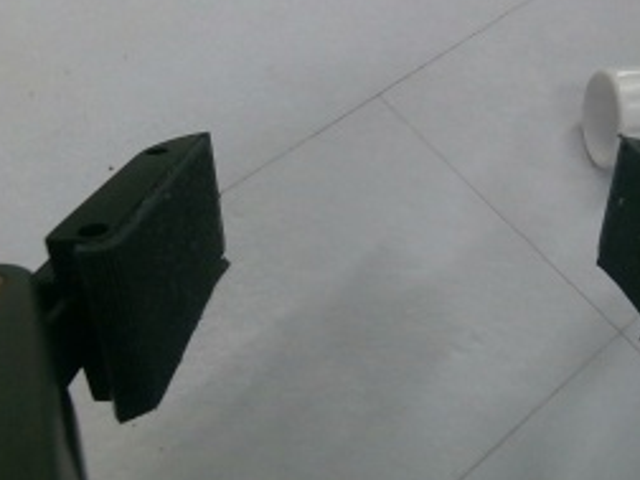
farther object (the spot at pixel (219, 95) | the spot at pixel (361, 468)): spot at pixel (219, 95)
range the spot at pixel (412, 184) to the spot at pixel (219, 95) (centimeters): 7
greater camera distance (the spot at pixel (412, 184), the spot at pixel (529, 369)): spot at pixel (412, 184)
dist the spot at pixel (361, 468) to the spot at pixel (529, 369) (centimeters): 4
